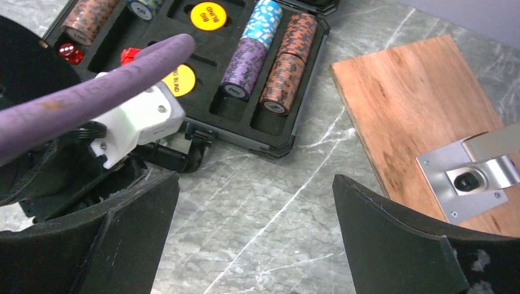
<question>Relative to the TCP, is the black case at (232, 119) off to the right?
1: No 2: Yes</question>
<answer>1</answer>
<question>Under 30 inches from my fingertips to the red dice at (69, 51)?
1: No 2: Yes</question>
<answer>2</answer>
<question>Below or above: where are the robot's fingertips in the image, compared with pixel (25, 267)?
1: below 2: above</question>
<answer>2</answer>
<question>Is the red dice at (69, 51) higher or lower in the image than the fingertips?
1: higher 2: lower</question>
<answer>1</answer>
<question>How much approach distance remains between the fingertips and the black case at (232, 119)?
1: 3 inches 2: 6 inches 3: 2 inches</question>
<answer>2</answer>
